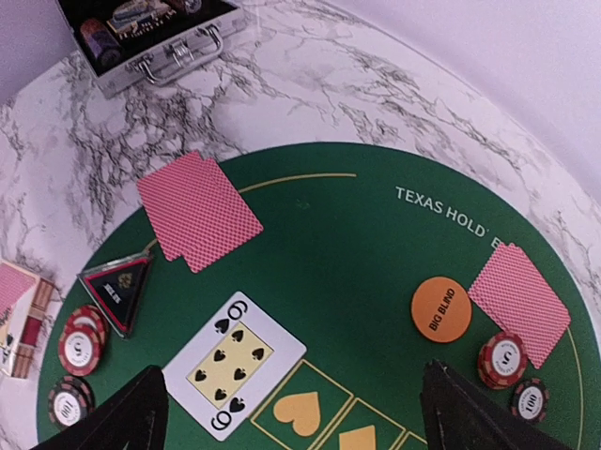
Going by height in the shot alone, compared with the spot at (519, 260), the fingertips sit lower.
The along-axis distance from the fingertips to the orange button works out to 10.3 centimeters.
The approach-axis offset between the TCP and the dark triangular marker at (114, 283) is 11.6 centimeters.
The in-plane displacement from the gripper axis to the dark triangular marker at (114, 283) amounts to 13.7 centimeters left and 5.0 centimeters down.
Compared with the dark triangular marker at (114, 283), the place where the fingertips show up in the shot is lower.
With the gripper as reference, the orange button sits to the right.
